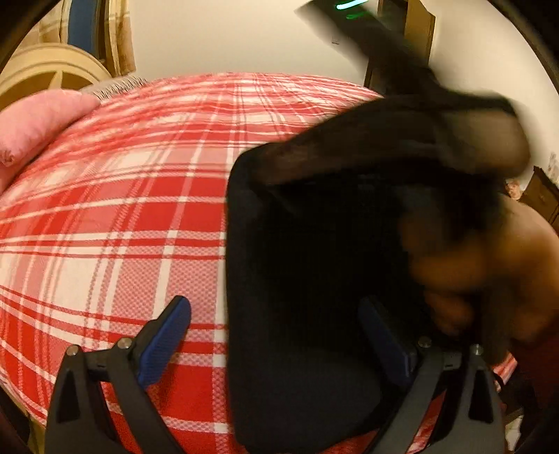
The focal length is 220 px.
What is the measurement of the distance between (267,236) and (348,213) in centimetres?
6.1

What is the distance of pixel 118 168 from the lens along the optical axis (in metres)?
0.193

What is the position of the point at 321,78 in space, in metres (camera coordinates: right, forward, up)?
(0.302, 1.037, 0.991)

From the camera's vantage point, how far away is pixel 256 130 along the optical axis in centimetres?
28.9

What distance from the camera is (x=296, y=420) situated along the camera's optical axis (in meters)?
0.071

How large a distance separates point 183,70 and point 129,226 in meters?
1.849

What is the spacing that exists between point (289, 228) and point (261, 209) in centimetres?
2.5

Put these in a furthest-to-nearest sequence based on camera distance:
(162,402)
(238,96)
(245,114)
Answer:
(238,96) → (245,114) → (162,402)

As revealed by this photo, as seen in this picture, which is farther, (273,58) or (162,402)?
(273,58)

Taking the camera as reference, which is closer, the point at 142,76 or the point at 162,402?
the point at 162,402

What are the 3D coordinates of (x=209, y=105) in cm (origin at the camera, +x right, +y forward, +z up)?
(-13.5, 37.9, 28.1)

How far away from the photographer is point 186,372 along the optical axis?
8.7 cm

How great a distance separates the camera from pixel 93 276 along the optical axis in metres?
0.110

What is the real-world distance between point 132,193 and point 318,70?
233.0 centimetres

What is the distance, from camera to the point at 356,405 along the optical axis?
0.074m

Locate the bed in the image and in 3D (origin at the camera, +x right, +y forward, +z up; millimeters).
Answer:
(115,217), at (-133, 144, 17)

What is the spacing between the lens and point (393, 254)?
12.9 cm

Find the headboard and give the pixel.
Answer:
[45,70]

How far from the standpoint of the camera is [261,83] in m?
0.638
